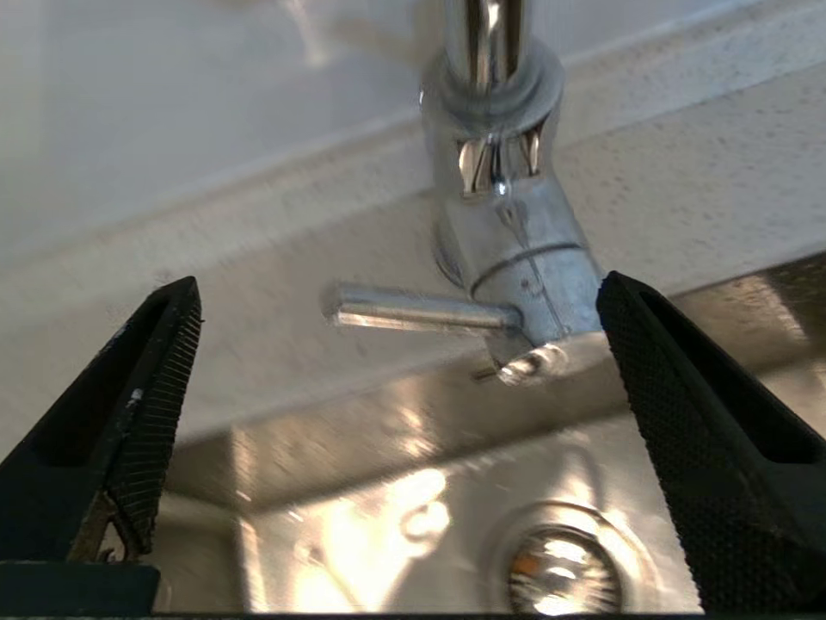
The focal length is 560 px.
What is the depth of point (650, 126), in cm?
28.8
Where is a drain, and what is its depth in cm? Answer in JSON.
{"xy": [562, 579], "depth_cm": 40.3}
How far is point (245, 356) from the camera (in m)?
0.28
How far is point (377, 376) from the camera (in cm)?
26.4
